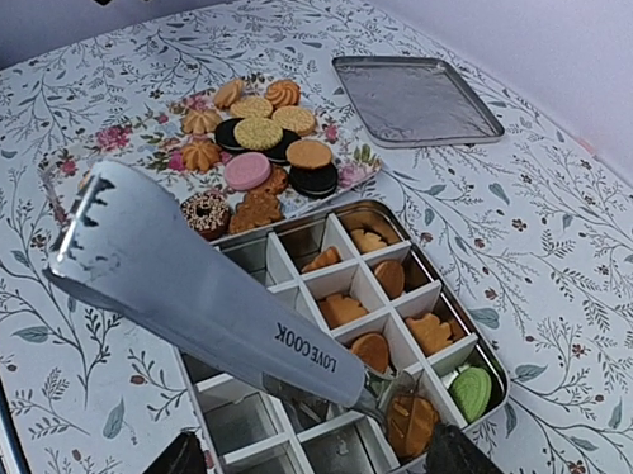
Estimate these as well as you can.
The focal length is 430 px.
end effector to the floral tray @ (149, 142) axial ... 14 inches.
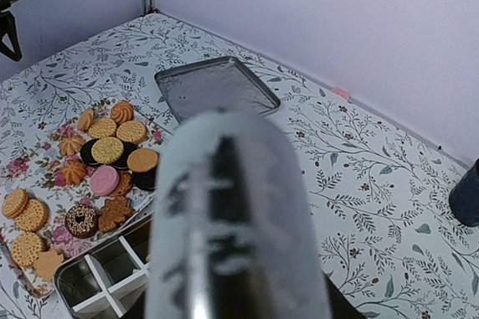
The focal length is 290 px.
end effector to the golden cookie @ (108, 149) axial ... 10 inches.
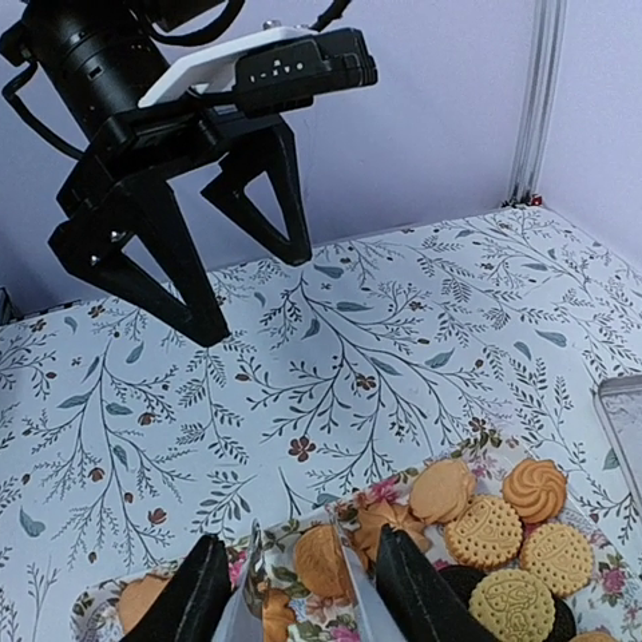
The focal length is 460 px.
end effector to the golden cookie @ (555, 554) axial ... 3 inches.
